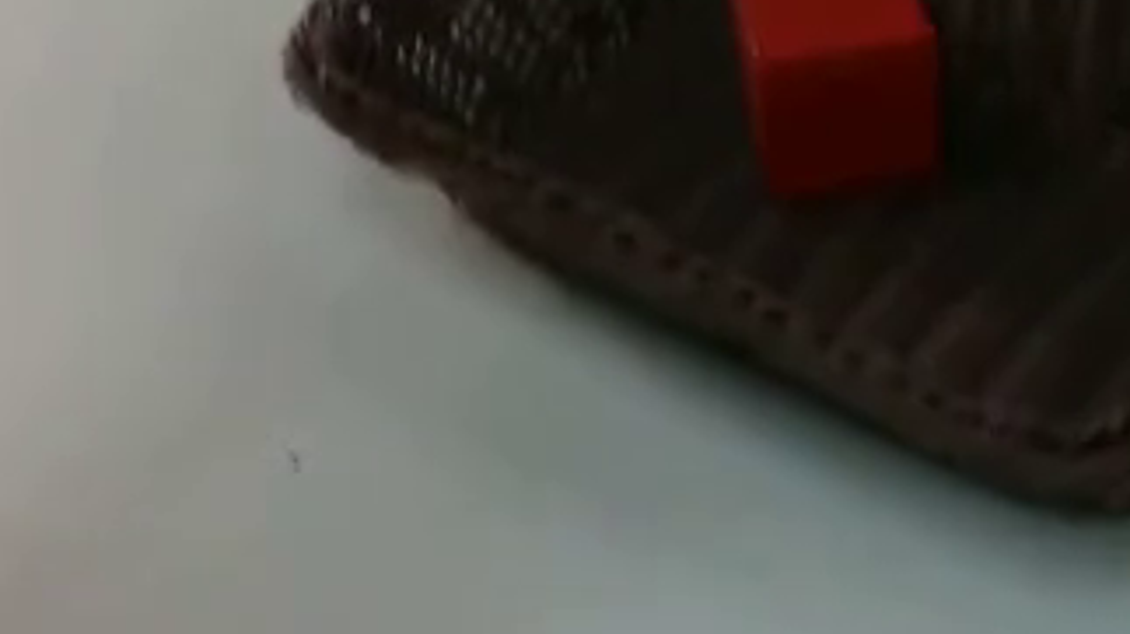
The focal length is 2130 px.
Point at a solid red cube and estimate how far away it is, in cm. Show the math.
Pixel: (837, 40)
Opposite edges: (747, 77), (937, 48)
Apparent size = √((937 - 747)² + (77 - 48)²) = 192 px
Real size ≈ 5.1 cm
Depth = focal length · real size / apparent size = 2130 · 5.1 / 192 = 56.6 cm
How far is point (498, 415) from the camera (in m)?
0.57
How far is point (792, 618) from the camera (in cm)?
51.3
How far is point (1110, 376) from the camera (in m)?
0.54
